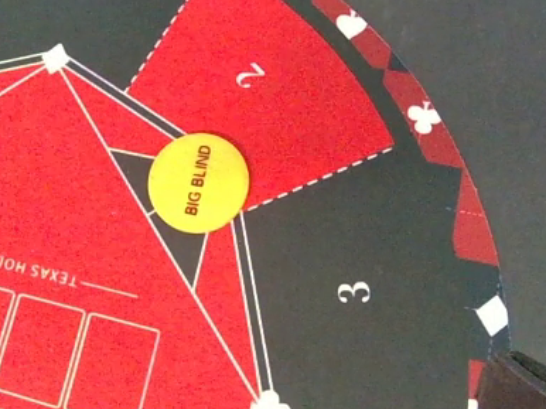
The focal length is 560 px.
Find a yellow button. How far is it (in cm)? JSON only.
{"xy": [200, 174], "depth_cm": 26.6}
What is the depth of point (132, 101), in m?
0.28
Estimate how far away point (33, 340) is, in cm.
26.2
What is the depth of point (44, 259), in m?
0.27
